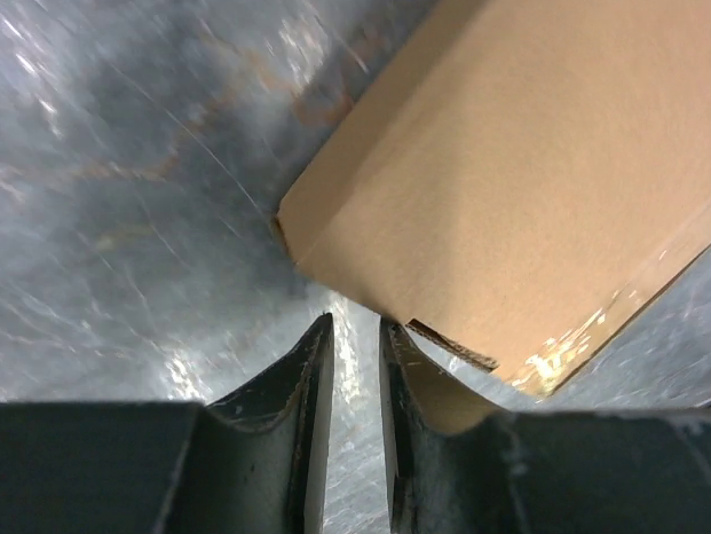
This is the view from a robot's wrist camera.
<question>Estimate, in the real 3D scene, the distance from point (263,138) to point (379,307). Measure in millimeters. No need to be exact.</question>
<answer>Approximately 59 mm</answer>
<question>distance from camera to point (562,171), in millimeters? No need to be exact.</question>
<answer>Approximately 126 mm</answer>
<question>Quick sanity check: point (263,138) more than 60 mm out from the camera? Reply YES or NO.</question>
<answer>YES</answer>
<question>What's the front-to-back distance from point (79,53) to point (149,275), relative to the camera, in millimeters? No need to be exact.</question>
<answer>Approximately 33 mm</answer>
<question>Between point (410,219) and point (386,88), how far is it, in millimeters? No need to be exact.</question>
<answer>Approximately 34 mm</answer>
